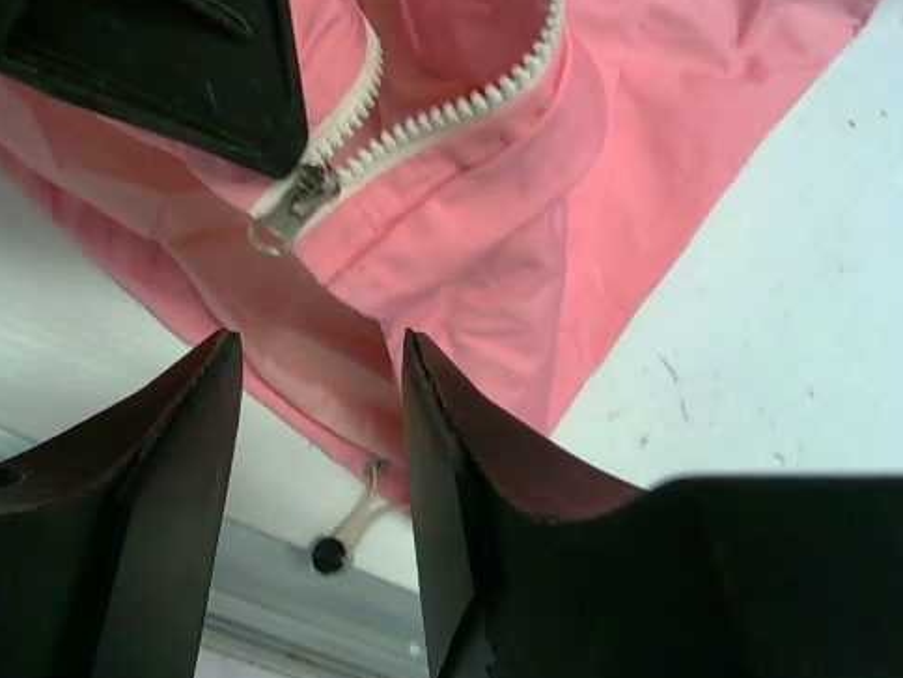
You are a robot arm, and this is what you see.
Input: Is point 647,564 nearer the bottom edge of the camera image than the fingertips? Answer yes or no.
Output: yes
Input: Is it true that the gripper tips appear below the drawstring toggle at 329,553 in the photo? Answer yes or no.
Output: no
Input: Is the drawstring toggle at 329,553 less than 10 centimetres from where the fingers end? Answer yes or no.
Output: no
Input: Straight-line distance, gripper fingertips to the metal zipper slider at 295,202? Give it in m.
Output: 0.039 metres
